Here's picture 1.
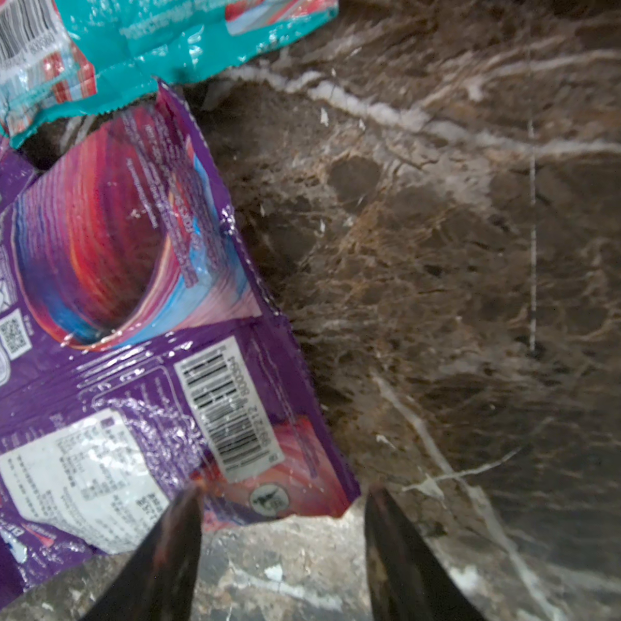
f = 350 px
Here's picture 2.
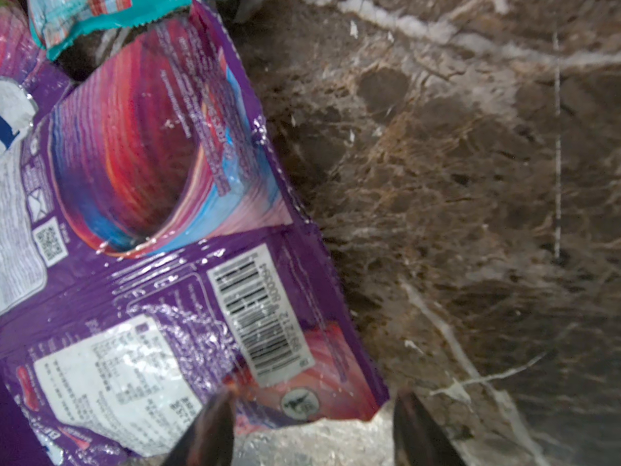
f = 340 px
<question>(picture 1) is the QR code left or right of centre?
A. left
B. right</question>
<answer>A</answer>
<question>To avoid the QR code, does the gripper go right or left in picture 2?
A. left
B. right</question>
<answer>B</answer>
